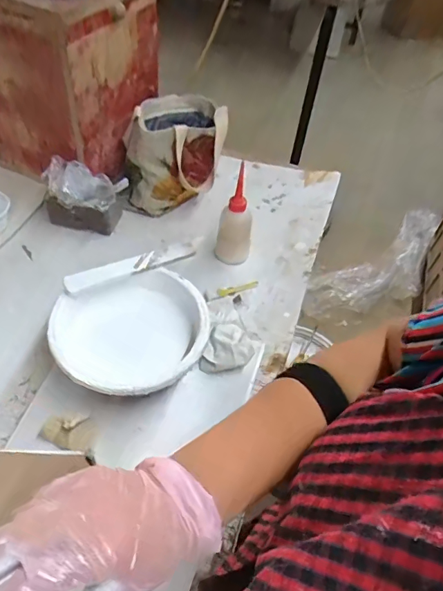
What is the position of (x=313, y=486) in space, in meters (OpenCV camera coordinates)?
(0.053, 0.111, 0.242)

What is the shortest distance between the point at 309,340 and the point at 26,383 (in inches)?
30.92

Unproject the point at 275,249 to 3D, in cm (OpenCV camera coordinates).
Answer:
(10.2, -8.0, 88.2)

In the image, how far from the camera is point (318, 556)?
0.188 meters

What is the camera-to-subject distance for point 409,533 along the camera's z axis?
16.6 centimetres

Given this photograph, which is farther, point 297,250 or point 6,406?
point 297,250

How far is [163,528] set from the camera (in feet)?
0.758

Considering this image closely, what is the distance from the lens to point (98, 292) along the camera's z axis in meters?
0.661

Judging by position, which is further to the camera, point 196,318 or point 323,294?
point 323,294

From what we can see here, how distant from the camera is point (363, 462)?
226mm

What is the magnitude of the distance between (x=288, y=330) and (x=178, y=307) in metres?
0.196

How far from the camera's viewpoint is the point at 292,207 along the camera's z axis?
954mm

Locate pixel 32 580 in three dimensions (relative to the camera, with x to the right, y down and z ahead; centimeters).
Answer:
(-9.0, 13.5, 18.8)

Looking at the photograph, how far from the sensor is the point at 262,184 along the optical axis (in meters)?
1.032

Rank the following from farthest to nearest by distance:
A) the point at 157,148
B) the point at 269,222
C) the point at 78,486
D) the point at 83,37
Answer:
1. the point at 269,222
2. the point at 157,148
3. the point at 83,37
4. the point at 78,486

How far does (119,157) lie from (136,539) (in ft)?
2.730

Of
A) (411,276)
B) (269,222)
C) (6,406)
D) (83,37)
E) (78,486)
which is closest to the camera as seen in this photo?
(78,486)

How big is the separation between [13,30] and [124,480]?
0.755 m

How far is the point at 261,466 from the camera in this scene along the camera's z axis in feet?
0.941

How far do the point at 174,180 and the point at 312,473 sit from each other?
2.367 ft

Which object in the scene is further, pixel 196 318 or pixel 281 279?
pixel 281 279

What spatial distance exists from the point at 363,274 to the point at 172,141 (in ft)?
3.832

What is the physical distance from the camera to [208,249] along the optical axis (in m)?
0.889
